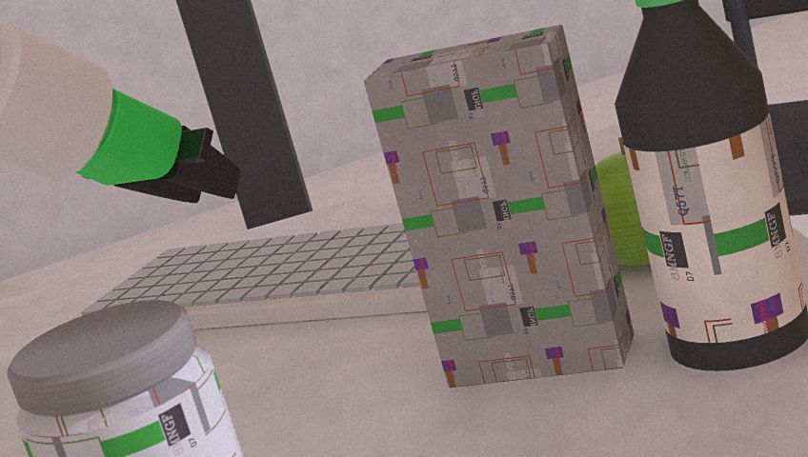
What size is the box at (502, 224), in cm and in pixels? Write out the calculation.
Physical size ≈ 17.2 cm
Edges: (461, 45), (538, 377)
Apparent size = sqrt((538 - 461)^2 + (377 - 45)^2) = 341 px
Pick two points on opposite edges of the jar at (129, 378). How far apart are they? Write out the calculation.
Physical size ≈ 7.2 cm
Edges: (9, 378), (217, 378)
Apparent size = 217 - 9 = 208 px
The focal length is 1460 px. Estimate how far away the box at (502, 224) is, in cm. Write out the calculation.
Depth = focal length * physical size / apparent size = 1460 * 17.2 / 341 = 73.6 cm
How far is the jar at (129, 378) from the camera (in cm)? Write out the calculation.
Depth = focal length * physical size / apparent size = 1460 * 7.2 / 208 = 50.5 cm
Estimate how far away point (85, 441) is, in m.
0.494
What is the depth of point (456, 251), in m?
0.728
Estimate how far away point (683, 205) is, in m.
0.670
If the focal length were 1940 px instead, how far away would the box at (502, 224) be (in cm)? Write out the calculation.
Depth = focal length * physical size / apparent size = 1940 * 17.2 / 341 = 97.9 cm
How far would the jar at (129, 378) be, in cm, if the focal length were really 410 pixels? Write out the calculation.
Depth = focal length * physical size / apparent size = 410 * 7.2 / 208 = 14.2 cm
